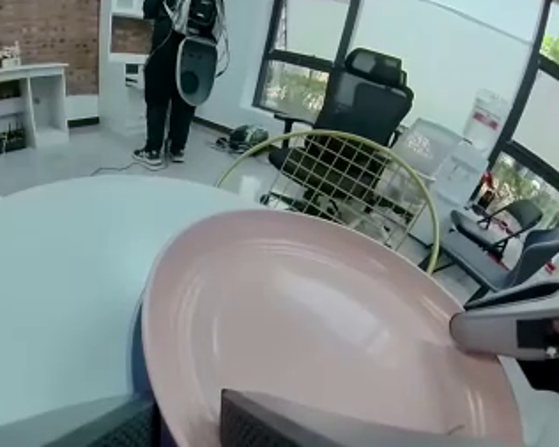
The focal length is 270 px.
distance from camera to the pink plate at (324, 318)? 0.18 metres
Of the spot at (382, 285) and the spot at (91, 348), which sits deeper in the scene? The spot at (382, 285)
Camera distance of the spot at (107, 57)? 2.07 metres
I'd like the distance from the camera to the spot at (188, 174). 1.93 metres
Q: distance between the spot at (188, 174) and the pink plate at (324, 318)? 1.94 metres
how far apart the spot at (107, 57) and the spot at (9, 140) 1.25 metres
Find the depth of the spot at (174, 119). 1.88 metres
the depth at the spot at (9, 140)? 1.49 metres
